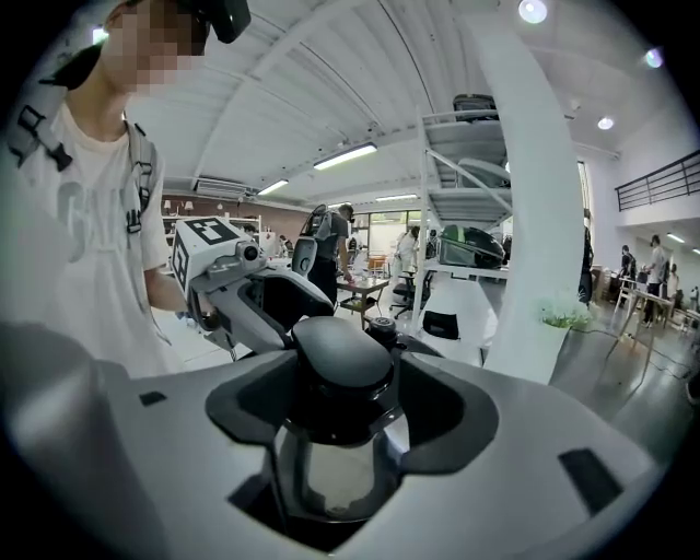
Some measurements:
Determine whether the spot at pixel (247, 323) is located at a distance greater than 50mm from the camera. Return a boolean. true
Distance of the spot at pixel (359, 163) from the lens (mm)? No need to be exact. 3216
Estimate depth: the spot at pixel (489, 257). (Unit: mm) No need to be exact. 745
Estimate the true distance between the spot at pixel (431, 326) and the spot at pixel (359, 163). (Unit: mm) No need to be exact. 3565
From the camera, how far is the spot at pixel (305, 198) (mm)? No need to be exact. 5529
Depth of the spot at pixel (293, 284) from the viewer (mm)? No need to be exact. 186
In this photo, does the spot at pixel (431, 326) lie less than 700mm from the point the shot was taken from? Return a boolean. false
